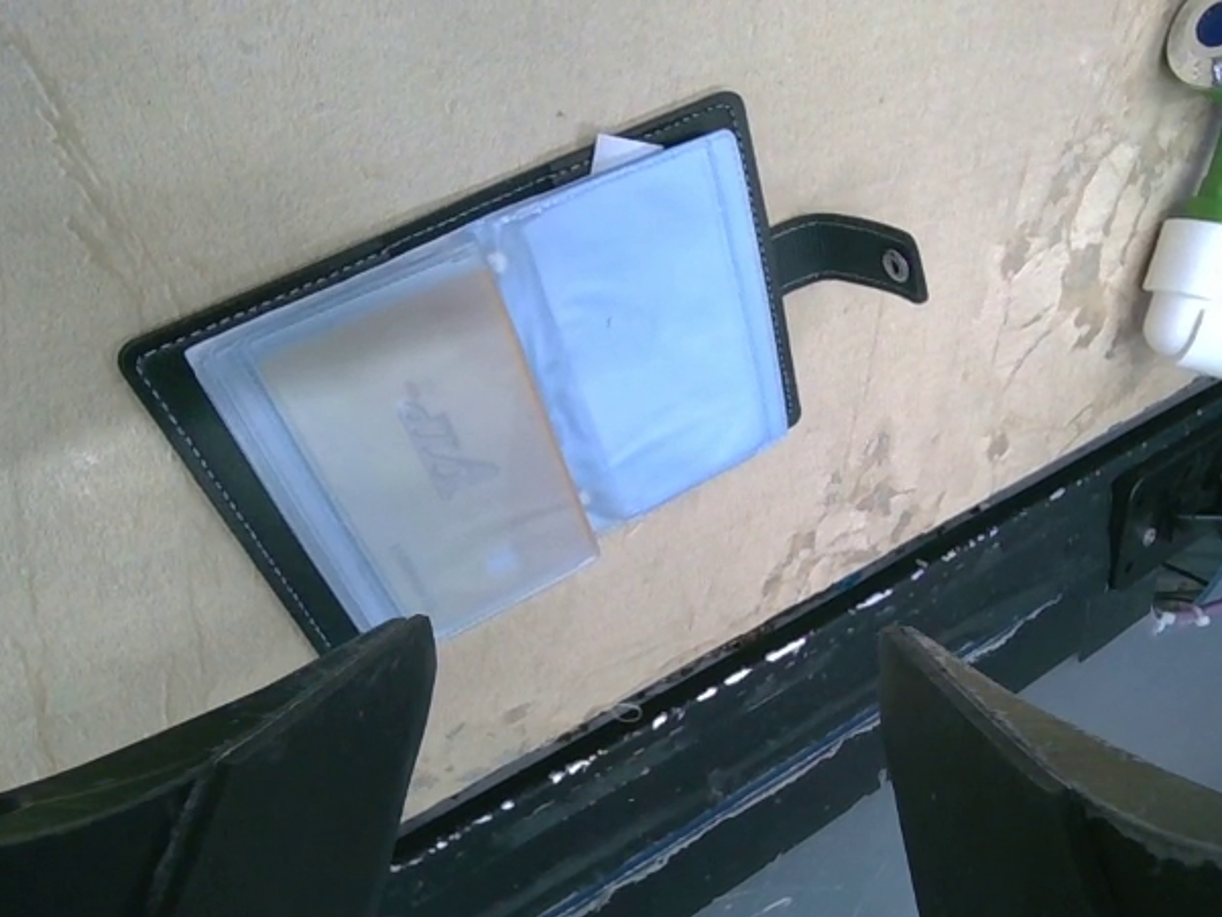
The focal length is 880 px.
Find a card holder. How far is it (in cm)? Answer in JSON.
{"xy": [525, 438], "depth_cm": 22.1}
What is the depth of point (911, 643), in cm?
13.2
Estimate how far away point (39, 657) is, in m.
0.190
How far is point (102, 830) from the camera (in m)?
0.064
